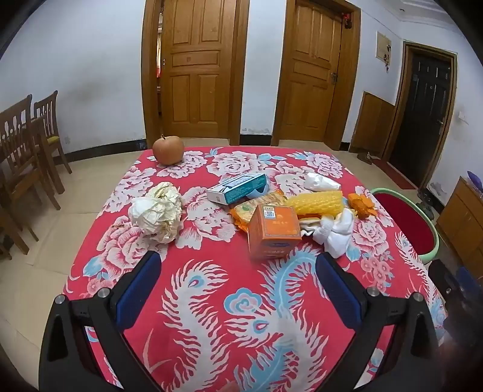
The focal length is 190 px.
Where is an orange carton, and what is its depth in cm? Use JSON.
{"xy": [274, 229], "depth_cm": 18.1}
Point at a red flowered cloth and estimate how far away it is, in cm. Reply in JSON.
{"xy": [222, 317], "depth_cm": 15.3}
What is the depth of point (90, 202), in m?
1.06
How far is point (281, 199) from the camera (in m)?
0.28
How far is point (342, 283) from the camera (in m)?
0.07
